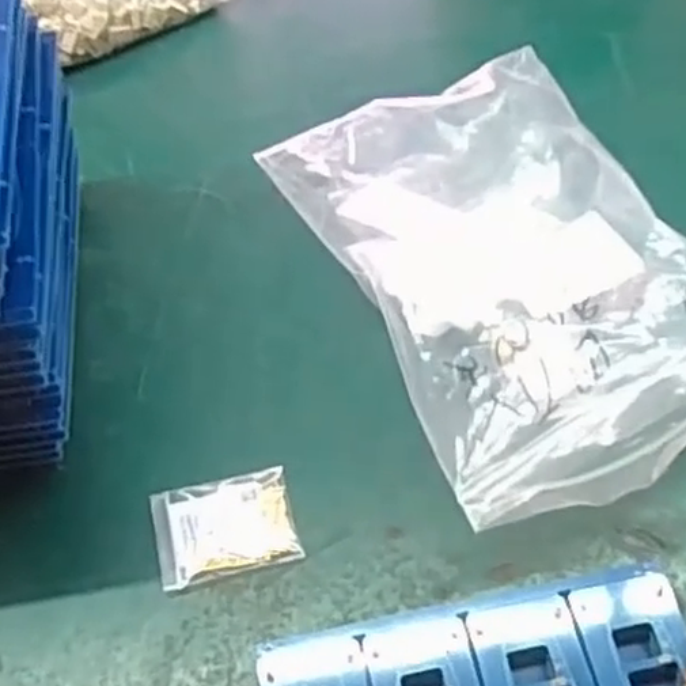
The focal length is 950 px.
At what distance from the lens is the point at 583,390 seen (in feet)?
1.21

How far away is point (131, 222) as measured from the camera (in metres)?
0.53

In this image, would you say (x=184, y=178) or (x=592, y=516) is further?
(x=184, y=178)

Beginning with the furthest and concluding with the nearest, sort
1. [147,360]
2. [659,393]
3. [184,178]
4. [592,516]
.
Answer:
[184,178]
[147,360]
[592,516]
[659,393]

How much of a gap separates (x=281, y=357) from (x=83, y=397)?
97mm

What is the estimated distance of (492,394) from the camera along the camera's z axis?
385mm

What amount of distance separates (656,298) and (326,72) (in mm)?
306

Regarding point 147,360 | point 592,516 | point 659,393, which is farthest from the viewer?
point 147,360

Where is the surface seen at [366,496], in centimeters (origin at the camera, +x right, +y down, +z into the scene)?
(1.0, 6.8, 41.3)

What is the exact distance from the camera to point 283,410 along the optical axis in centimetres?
44.7

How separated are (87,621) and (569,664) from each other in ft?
0.64

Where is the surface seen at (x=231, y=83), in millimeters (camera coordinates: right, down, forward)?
(-71, -164, 607)

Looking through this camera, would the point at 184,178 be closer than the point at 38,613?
No

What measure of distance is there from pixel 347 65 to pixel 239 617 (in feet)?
1.22

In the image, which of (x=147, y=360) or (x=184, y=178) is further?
(x=184, y=178)

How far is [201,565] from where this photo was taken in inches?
15.46

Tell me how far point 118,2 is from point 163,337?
253mm

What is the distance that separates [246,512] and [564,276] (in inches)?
6.62

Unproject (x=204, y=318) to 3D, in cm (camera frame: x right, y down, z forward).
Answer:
(-7.1, -1.2, 48.3)

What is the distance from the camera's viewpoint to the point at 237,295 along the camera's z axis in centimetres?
49.3

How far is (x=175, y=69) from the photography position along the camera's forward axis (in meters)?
0.61

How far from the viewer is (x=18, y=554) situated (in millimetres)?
405

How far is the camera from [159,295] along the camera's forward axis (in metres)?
0.49
